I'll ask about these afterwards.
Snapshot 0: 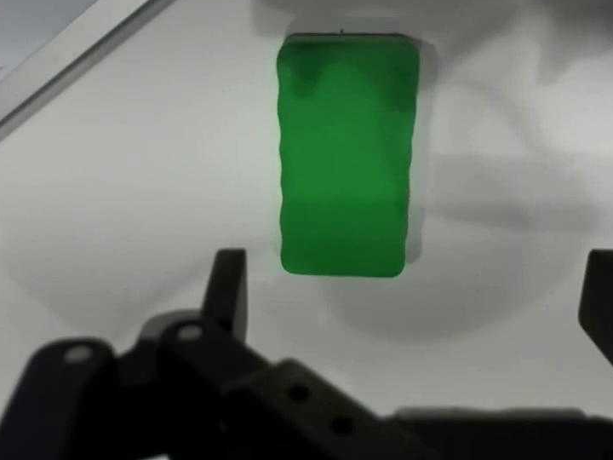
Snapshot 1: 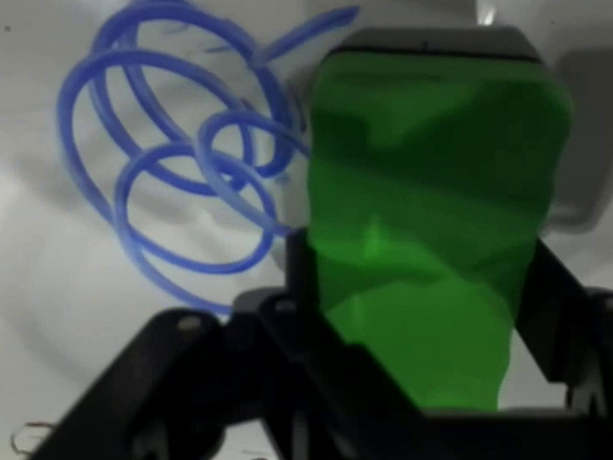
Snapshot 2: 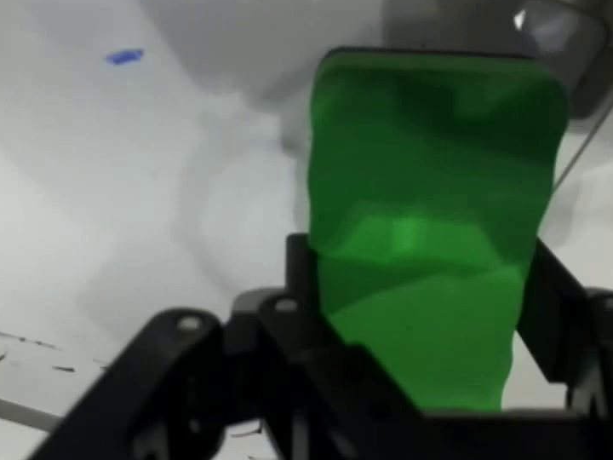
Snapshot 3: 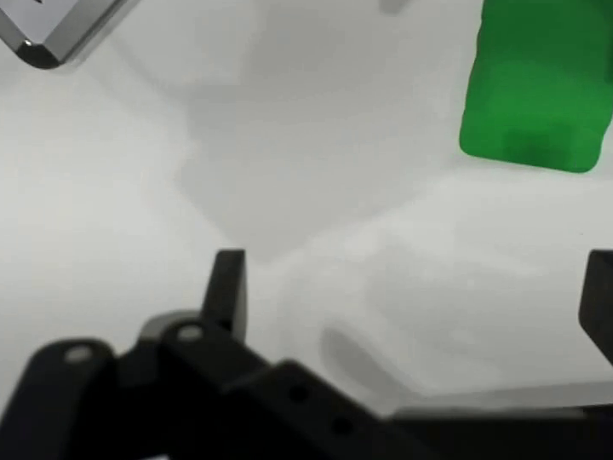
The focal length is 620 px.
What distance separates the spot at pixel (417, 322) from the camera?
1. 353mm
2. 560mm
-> 1
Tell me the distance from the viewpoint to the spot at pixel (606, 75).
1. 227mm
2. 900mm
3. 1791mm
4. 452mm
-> 1
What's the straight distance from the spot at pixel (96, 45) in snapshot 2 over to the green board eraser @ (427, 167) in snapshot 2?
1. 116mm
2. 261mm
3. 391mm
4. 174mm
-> 1
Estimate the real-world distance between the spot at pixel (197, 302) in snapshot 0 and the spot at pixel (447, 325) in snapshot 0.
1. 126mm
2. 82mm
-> 1
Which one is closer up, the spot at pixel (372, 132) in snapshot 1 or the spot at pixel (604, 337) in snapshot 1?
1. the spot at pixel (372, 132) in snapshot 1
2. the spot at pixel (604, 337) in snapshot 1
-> 2
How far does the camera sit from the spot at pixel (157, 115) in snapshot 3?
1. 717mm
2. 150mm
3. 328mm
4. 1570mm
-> 3
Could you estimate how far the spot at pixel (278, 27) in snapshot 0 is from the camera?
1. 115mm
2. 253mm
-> 2
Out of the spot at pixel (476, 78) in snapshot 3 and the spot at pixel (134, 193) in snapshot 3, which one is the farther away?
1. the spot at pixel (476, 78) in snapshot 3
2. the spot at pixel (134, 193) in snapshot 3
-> 2
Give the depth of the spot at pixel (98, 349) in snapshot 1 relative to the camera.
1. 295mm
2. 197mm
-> 2
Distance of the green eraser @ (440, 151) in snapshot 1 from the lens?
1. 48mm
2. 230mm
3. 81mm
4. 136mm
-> 4
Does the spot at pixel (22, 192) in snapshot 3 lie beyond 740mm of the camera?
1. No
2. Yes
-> 1
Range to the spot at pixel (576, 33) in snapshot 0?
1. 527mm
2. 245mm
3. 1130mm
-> 2
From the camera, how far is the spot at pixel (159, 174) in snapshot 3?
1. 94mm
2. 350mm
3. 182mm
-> 2
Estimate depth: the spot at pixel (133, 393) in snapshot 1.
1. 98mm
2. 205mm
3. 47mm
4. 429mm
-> 1
